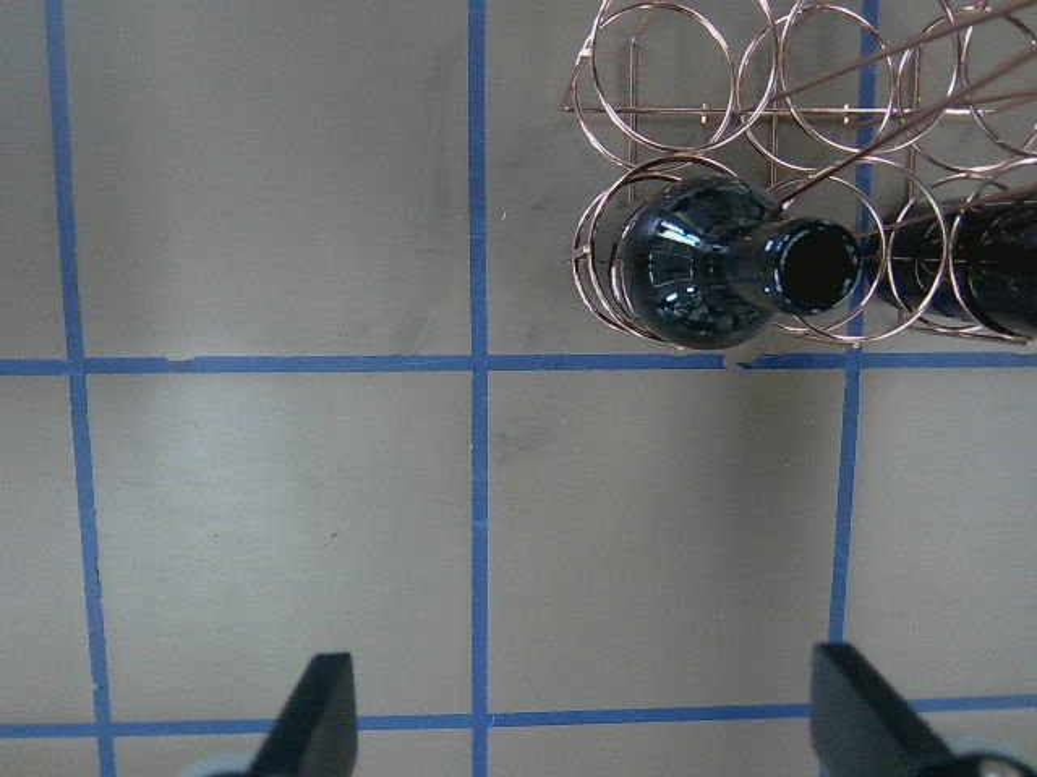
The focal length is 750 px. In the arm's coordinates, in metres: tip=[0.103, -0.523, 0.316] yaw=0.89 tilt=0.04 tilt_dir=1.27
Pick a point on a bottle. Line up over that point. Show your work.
Bottle: pixel (710, 259)
Spot straight below the gripper: (523, 442)
Offset right in the picture: about 0.064 m
Offset up in the picture: about 0.097 m
Picture right, in the arm's axes = (cos(yaw), sin(yaw)) = (cos(0.89), sin(0.89)) = (0.629, 0.777)
Picture up, in the arm's axes = (-sin(yaw), cos(yaw)) = (-0.777, 0.629)
Move = offset right * picture right + offset up * picture up = 0.064 * (0.629, 0.777) + 0.097 * (-0.777, 0.629) = (-0.035, 0.111) m
New position = tip + move = (0.103, -0.523) + (-0.035, 0.111) = (0.068, -0.412) m
Distance to move = sqrt((-0.035)^2 + 0.111^2) = 0.116 m
Already lined up (within 0.02 m)? 0.116 >= 0.02, so no
